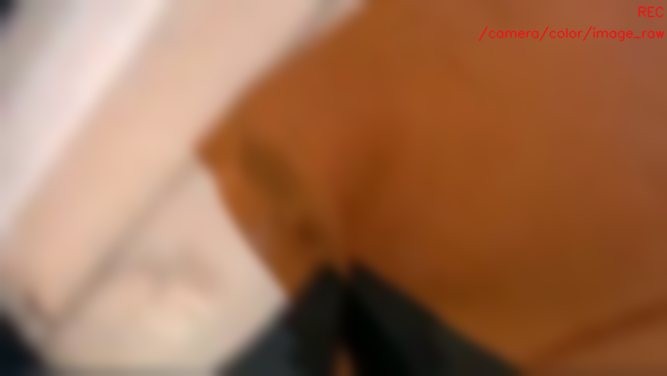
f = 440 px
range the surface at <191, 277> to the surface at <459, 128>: 10.7 cm.
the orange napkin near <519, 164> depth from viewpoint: 13.0 cm.
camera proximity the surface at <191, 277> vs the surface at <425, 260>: The surface at <425, 260>.
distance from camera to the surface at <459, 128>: 13.3 cm.
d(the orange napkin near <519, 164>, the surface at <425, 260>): 3.9 cm.
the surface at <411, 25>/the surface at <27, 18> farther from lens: The surface at <27, 18>.
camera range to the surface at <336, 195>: 13.8 cm.
